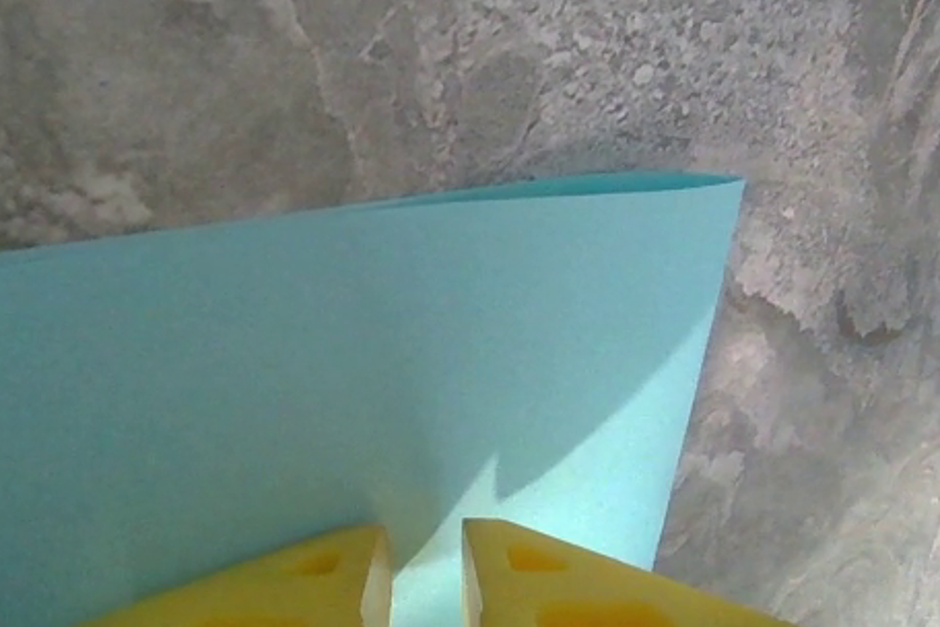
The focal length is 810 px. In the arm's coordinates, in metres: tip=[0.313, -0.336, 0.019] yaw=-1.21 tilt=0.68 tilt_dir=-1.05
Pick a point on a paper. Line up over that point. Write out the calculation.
Paper: at (252, 361)
Where the gripper would land: (405, 555)
Gap right in the image ≈ -0.017 m
Gap up in the image ≈ 0.031 m
Image right, in the arm's axes = (cos(yaw), sin(yaw)) = (cos(-1.21), sin(-1.21)) = (0.353, -0.936)
Image up, in the arm's axes = (-sin(yaw), cos(yaw)) = (0.936, 0.353)
Move = gap right · image right + gap up · image up = -0.017 · (0.353, -0.936) + 0.031 · (0.936, 0.353) = (0.023, 0.027) m
New position = tip + move = (0.313, -0.336) + (0.023, 0.027) = (0.336, -0.309) m
Distance to move = √(0.023² + 0.027²) = 0.035 m
Lined up before moving (within 0.02 m)? 0.035 ≥ 0.02, so no
